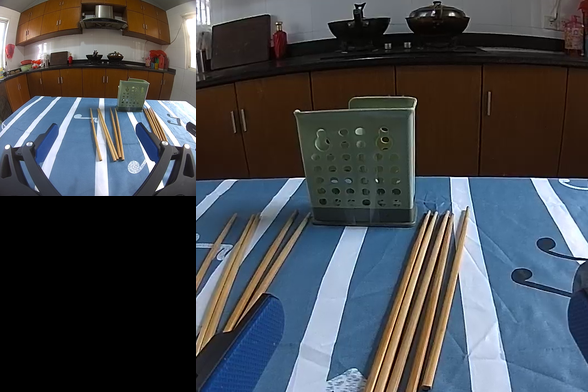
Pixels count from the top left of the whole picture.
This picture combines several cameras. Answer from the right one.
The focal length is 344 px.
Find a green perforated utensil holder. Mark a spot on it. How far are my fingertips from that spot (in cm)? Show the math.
Where the fingertips would meet: at (431, 290), depth ≈ 12.9 cm
Green perforated utensil holder: at (356, 164), depth ≈ 37.3 cm
Ahead = object depth − fingertip depth = 37.3 − 12.9 = 24.4 cm
Right of the fingertips ≈ -8.0 cm
Down from the fingertips ≈ -7.2 cm
Straight-line distance = √(ahead² + right² + down²) = √(24.4² + (-8.0)² + (-7.2)²) = 26.7 cm
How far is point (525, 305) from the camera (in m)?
0.284
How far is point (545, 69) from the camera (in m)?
1.420
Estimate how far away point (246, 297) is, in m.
0.281
